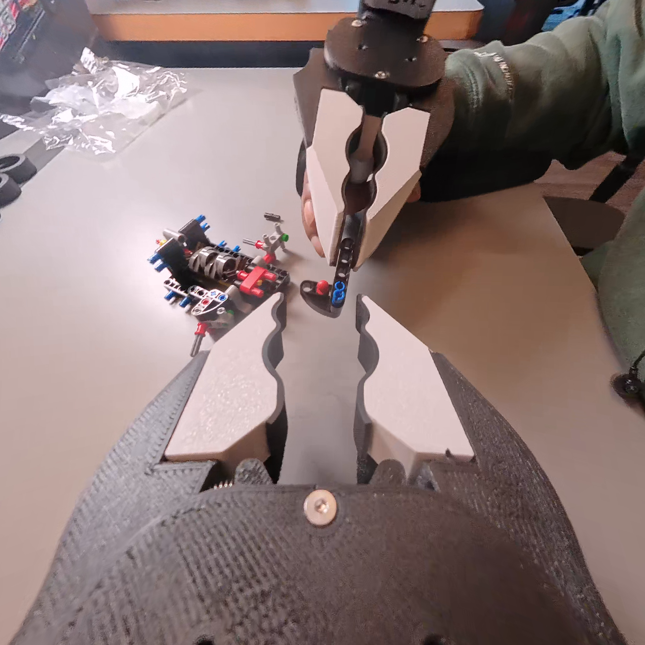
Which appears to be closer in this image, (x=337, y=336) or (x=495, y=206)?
(x=337, y=336)

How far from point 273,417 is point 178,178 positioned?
338 mm

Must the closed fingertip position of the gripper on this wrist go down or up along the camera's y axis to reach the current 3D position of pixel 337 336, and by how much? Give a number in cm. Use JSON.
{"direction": "down", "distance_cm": 2.5}

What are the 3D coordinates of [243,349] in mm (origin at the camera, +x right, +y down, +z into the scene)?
(-28, 9, 95)

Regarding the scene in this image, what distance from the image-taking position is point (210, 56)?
49.9 cm

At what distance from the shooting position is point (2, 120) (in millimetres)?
353

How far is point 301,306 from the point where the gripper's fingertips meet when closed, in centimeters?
6.1

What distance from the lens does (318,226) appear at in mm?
144

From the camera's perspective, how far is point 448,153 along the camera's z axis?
0.271m

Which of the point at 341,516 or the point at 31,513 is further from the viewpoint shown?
the point at 31,513

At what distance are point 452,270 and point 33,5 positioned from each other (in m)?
0.641

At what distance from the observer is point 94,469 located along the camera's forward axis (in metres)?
0.153

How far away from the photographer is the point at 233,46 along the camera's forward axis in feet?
1.587

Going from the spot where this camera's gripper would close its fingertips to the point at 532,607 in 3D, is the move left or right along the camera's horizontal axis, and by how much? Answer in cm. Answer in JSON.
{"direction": "right", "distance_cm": 3.1}

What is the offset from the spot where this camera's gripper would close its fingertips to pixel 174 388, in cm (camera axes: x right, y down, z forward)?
(-4.3, 3.4, -7.4)

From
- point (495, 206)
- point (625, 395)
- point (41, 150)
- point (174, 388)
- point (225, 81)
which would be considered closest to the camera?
point (174, 388)

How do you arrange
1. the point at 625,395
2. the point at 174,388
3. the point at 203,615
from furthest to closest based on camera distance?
the point at 625,395, the point at 174,388, the point at 203,615

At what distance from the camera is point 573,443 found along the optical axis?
155 millimetres

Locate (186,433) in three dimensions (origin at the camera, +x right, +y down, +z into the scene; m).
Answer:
(-0.034, 0.027, 0.067)

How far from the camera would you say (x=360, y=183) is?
209 millimetres

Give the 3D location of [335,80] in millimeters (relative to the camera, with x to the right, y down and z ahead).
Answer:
(8, -141, 158)

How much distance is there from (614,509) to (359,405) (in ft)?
0.542

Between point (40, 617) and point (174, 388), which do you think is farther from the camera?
point (174, 388)

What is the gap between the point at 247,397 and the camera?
77mm

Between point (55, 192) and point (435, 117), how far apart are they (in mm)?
388

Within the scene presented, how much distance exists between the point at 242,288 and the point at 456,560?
0.177 m

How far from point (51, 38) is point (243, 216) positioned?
44.9 cm
